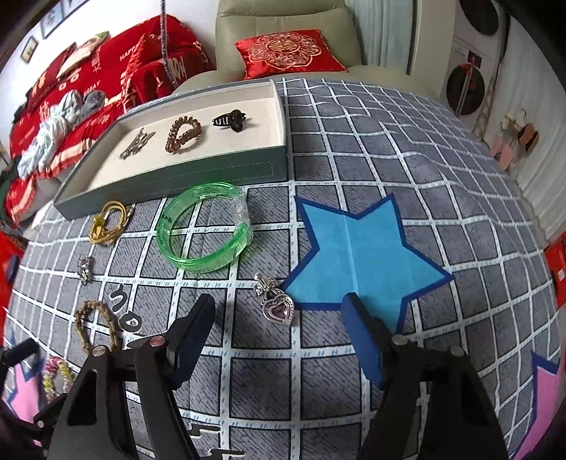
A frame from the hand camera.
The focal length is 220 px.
- If a person carried the grey checked cloth at (272, 392) to the cream tray at (252, 155), would they be moving it farther from the camera or closer to the camera?
A: closer B: farther
- B
- In the picture, would the grey checked cloth at (272, 392) be moved right or left to get to the star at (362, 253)?
A: left B: right
- B
- For the cream tray at (252, 155) to end up at the star, does it shift right or left?
A: right B: left
- A
- Hey, can you tell me if the silver hair clip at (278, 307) is wider than 3.8 centimetres?
A: No B: Yes
- A
- Starting at the grey checked cloth at (272, 392) in the picture, would you move down or up to reach the cream tray at (252, 155)?
A: down B: up
- B
- For reaching the star, does the cream tray at (252, 155) go up or down in the picture?
A: down B: up
- A
